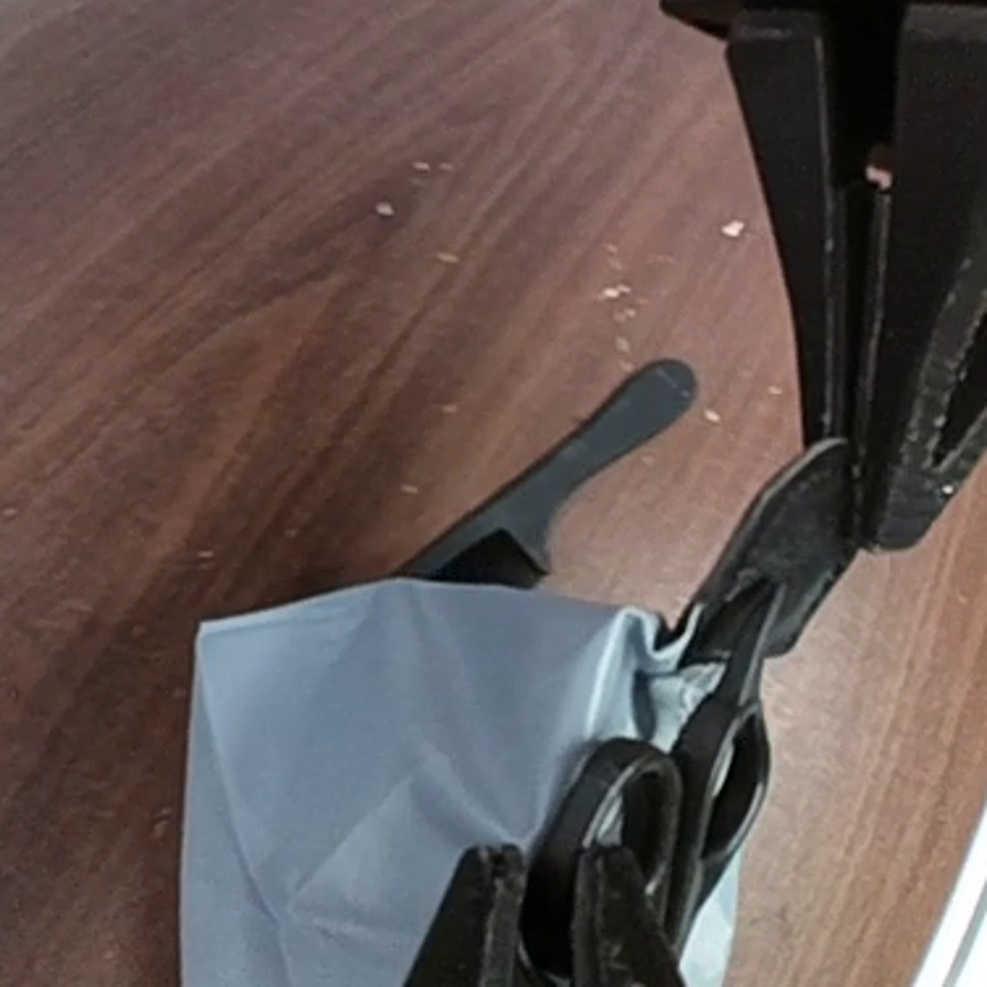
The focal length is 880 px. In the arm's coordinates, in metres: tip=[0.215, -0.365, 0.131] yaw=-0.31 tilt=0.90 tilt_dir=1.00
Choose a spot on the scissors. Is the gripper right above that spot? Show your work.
Scissors: at (683, 804)
Going straight down, the gripper lands at: (545, 888)
Gap right in the image ≈ 0.021 m
Gap up in the image ≈ 0.011 m
Image right, in the arm's axes = (cos(yaw), sin(yaw)) = (cos(-0.31), sin(-0.31)) = (0.952, -0.305)
Image up, in the arm's axes = (-sin(yaw), cos(yaw)) = (0.305, 0.952)
Move = gap right * image right + gap up * image up = 0.021 * (0.952, -0.305) + 0.011 * (0.305, 0.952) = (0.023, 0.004) m
Goal = tip + move = (0.215, -0.365) + (0.023, 0.004) = (0.238, -0.361) m
Distance to move = sqrt(0.023^2 + 0.004^2) = 0.023 m
Lined up (within 0.02 m)? 0.023 >= 0.02, so no
